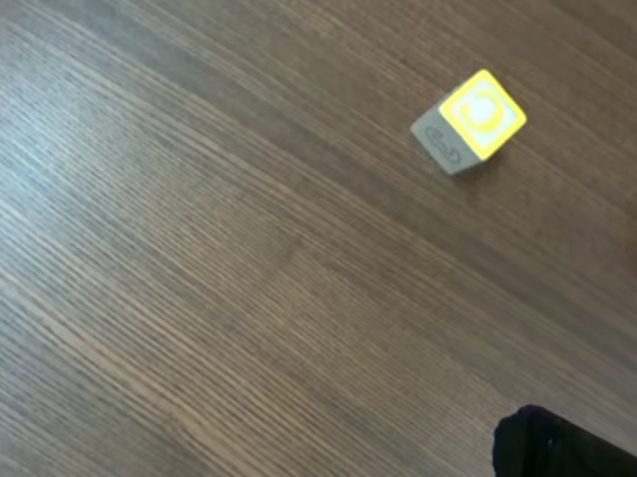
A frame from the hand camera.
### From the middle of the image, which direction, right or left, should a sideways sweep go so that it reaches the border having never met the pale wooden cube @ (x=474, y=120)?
left

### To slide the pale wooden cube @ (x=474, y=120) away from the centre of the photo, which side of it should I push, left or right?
left

